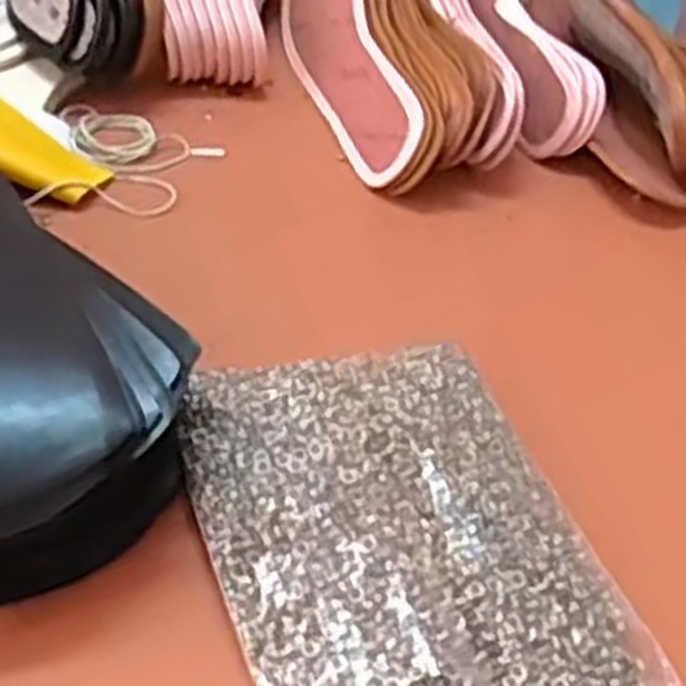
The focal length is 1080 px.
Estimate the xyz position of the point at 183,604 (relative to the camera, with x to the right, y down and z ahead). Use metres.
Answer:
(-0.055, 0.091, 0.372)

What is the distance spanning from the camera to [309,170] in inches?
23.86

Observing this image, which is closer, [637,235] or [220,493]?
[220,493]

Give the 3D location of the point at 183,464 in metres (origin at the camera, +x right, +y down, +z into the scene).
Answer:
(-0.060, 0.046, 0.406)

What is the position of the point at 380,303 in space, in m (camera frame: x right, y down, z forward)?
(0.018, -0.019, 0.524)

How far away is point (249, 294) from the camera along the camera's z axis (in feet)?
1.677

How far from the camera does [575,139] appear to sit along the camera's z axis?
62.8cm

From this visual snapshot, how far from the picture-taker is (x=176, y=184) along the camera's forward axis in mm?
575

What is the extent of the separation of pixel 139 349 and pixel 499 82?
0.303m

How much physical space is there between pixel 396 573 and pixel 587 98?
34.9 cm

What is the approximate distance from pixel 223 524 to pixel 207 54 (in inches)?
13.93

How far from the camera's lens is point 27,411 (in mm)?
347

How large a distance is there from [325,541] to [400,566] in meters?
0.027

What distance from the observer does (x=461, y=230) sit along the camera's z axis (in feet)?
1.918

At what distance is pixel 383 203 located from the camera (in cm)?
58.9

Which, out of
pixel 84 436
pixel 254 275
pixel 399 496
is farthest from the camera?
pixel 254 275

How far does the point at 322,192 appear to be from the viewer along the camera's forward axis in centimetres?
59.2

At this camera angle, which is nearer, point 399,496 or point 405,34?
point 399,496

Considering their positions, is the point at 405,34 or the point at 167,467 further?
the point at 405,34

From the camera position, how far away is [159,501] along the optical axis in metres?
0.403

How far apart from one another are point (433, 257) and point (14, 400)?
270 mm

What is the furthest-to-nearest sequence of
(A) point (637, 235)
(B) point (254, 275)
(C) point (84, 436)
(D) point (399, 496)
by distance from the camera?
(A) point (637, 235), (B) point (254, 275), (D) point (399, 496), (C) point (84, 436)

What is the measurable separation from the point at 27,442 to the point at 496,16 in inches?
17.50
